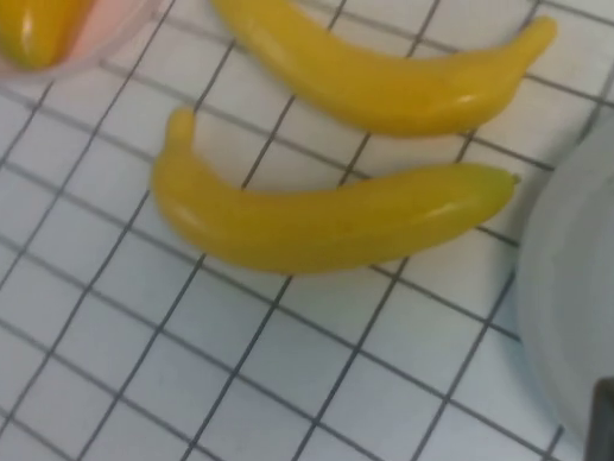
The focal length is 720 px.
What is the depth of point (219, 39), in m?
0.404
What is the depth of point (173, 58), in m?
0.408
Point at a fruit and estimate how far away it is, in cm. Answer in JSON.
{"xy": [378, 220], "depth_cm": 31.7}
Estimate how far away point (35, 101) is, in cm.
42.4
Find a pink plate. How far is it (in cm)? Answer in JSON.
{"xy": [114, 23], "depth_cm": 41.1}
